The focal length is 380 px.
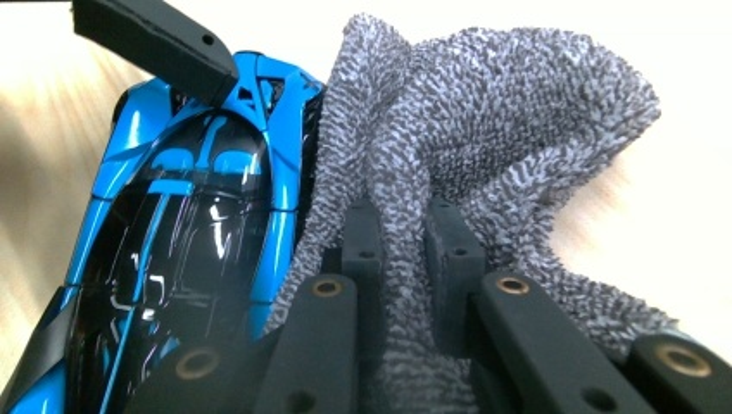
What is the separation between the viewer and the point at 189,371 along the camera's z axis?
53 mm

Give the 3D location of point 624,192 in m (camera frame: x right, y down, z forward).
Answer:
(0.085, -0.005, 0.123)

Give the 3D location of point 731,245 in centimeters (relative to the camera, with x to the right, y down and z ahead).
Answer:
(11.2, 1.2, 11.5)

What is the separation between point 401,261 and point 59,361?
8.4cm

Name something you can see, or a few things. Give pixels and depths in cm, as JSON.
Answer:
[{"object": "grey knobbly microfibre cloth", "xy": [482, 137], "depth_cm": 8.5}]

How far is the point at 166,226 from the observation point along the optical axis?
0.295 feet

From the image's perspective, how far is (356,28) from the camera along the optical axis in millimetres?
99

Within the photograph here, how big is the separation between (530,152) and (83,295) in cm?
11.1

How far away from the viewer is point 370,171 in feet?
0.28

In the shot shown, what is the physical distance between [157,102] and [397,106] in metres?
0.08

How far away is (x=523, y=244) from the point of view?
0.265 feet

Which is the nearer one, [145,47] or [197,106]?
[145,47]

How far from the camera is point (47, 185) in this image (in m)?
0.14

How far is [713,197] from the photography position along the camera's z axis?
120mm

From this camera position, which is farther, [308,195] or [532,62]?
[308,195]

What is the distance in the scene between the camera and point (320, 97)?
11.5cm

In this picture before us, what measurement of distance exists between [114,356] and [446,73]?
3.87 inches
